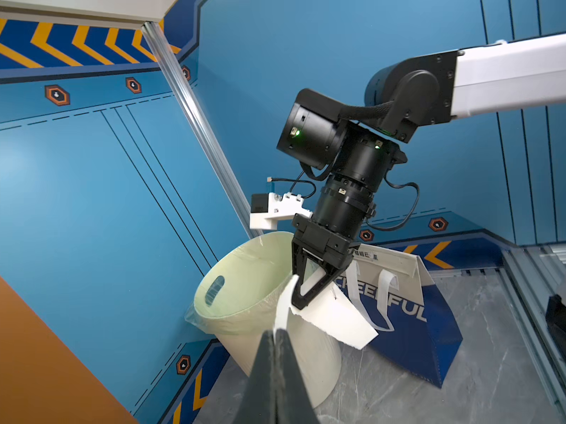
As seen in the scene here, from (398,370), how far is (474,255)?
39.1 cm

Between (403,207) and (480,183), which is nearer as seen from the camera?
(480,183)

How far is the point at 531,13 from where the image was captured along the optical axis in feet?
1.443

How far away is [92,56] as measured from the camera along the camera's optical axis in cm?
59.6

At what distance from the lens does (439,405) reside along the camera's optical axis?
441mm

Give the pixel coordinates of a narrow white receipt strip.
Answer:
(284, 307)

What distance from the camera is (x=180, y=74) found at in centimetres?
77.0

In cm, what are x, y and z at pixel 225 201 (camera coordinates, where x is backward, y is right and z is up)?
(-89.0, -22.0, 3.9)

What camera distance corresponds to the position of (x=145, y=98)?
697mm

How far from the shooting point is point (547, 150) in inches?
20.53

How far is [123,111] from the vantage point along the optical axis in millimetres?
638

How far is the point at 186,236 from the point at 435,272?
771 mm

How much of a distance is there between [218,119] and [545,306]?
37.16 inches

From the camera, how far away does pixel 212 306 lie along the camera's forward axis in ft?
1.834

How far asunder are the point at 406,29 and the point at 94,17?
78.0cm

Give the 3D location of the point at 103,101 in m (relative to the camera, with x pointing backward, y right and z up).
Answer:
(-0.597, -0.465, 0.267)

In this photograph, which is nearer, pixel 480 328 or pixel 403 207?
pixel 480 328

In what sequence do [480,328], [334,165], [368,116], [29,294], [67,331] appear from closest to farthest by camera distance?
[368,116] → [334,165] → [29,294] → [67,331] → [480,328]
